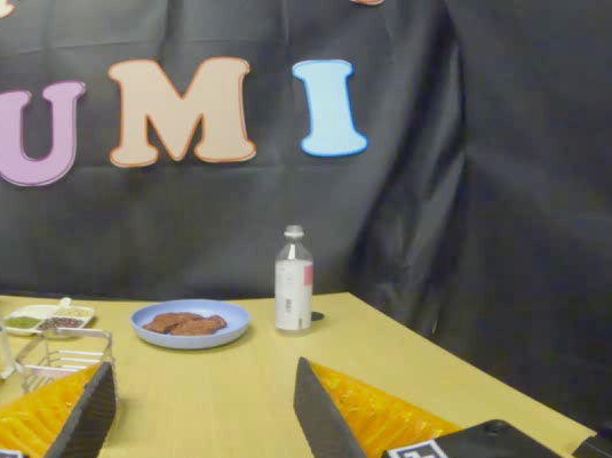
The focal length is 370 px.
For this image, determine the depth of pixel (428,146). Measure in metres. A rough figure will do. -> 0.94 m
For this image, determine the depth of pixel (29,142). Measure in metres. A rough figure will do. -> 0.76 m
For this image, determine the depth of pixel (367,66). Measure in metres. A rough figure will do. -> 0.93 m
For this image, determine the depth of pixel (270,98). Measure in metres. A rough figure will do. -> 0.90 m
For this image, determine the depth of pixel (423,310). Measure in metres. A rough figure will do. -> 0.96 m
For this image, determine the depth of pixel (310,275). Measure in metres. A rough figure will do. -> 0.59 m
